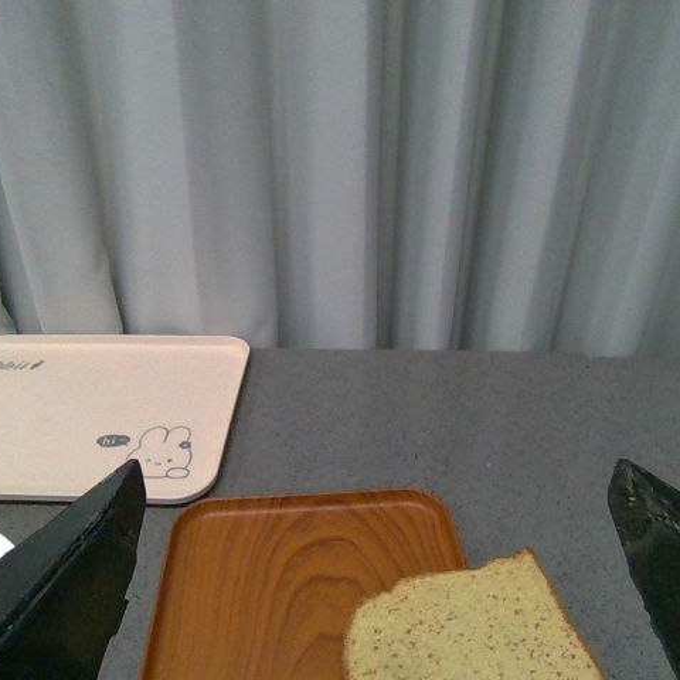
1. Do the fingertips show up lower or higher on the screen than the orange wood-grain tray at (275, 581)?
Higher
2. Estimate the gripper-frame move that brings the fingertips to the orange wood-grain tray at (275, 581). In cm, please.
4.0 left / 27.7 down / 18.8 forward
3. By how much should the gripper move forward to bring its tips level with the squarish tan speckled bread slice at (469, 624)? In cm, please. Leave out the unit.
13.8
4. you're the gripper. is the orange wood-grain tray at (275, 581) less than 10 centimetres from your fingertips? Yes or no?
No
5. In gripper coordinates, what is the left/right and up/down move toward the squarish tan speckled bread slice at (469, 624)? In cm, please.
8.4 right / 25.2 down
